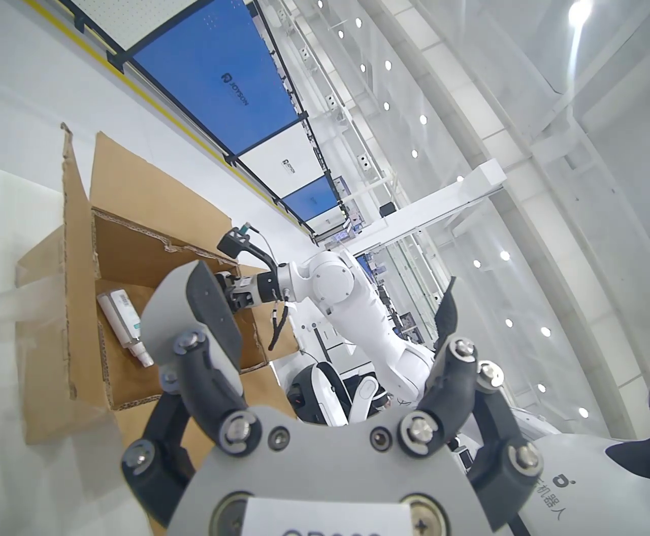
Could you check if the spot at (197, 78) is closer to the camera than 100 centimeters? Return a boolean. false
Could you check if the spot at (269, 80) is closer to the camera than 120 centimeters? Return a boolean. false
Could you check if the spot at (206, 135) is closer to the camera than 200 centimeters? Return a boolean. false
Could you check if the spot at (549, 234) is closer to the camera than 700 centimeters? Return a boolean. true
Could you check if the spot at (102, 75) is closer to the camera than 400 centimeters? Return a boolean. true
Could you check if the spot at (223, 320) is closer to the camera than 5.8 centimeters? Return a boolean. false
